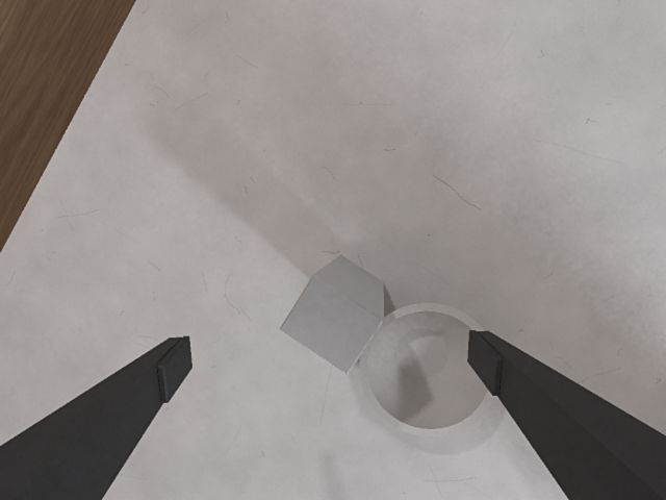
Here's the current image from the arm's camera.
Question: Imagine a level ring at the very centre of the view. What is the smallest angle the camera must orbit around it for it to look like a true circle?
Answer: 8 deg

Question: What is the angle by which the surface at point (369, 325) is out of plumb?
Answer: 89 deg

